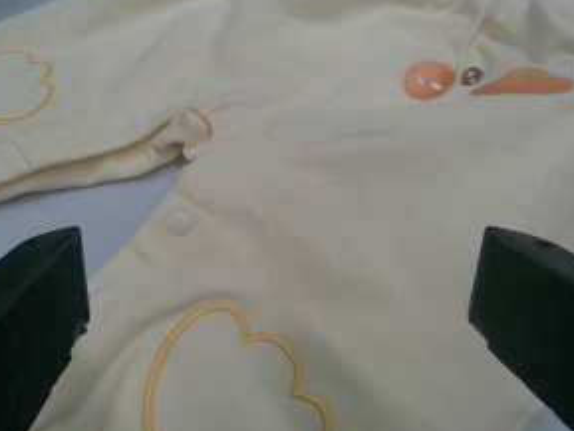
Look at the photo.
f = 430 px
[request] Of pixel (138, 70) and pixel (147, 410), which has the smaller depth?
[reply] Pixel (147, 410) sits closer.
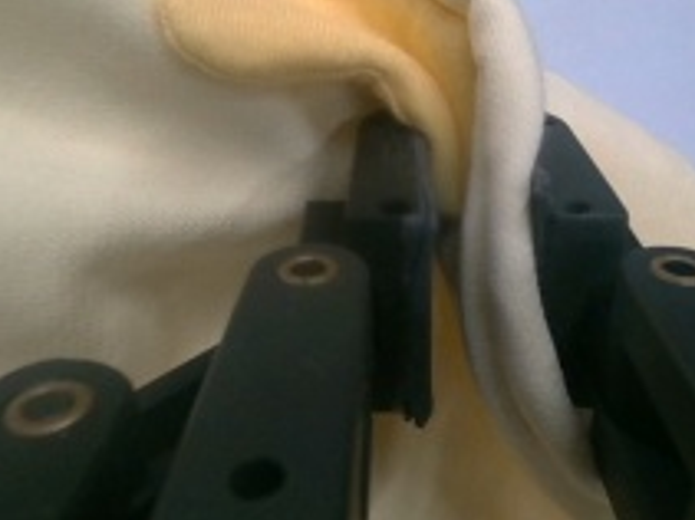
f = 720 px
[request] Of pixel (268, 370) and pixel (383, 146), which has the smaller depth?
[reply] Pixel (268, 370) sits closer.
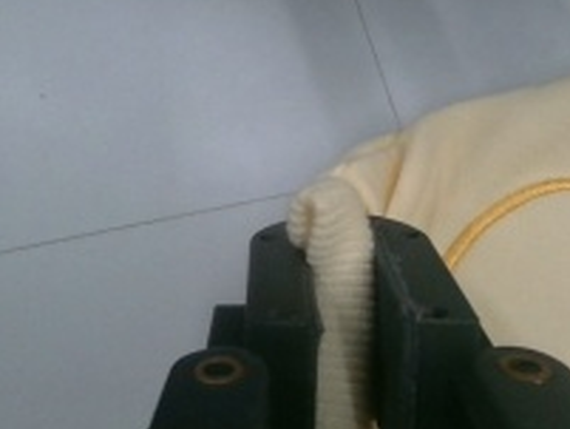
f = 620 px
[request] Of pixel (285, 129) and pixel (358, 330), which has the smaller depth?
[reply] Pixel (358, 330) sits closer.
